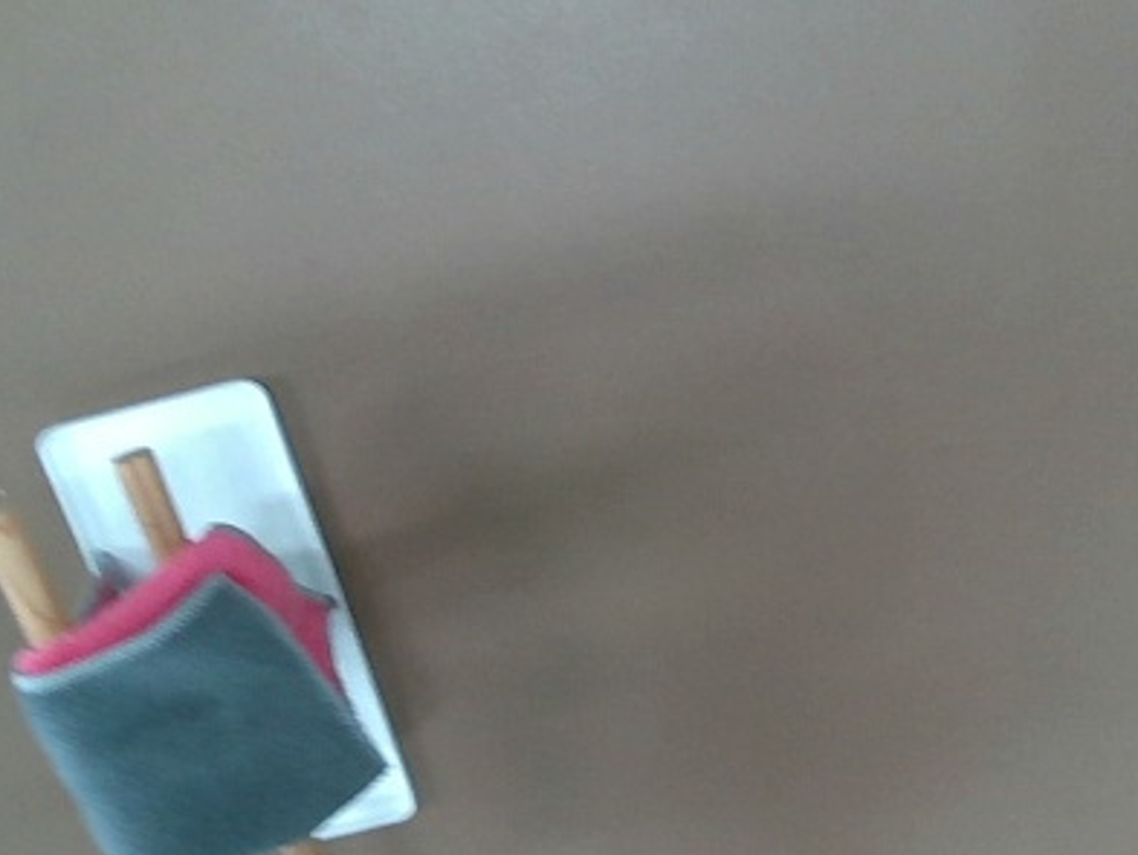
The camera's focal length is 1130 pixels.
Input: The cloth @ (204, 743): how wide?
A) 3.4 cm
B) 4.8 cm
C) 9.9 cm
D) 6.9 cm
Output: C) 9.9 cm
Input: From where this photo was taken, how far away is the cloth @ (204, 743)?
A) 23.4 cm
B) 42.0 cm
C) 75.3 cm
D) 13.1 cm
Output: B) 42.0 cm
